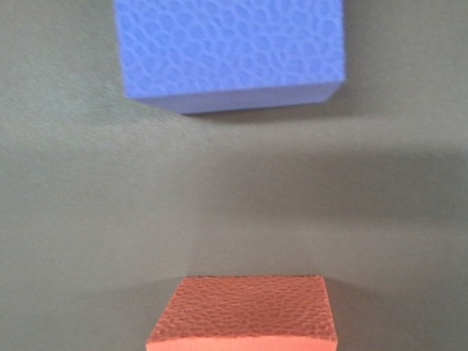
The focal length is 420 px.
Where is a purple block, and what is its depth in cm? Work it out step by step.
Pixel: (219, 36)
Edges: (118, 37), (343, 37)
Apparent span = 343 − 118 = 225 px
Physical span ≈ 5.8 cm
Distance = focal length × physical span ÷ apparent span = 420 × 5.8 ÷ 225 = 10.8 cm
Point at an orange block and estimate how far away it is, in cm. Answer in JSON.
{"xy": [242, 347], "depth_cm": 12.7}
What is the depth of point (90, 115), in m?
0.170
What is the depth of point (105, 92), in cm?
16.8
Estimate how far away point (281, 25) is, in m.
0.106
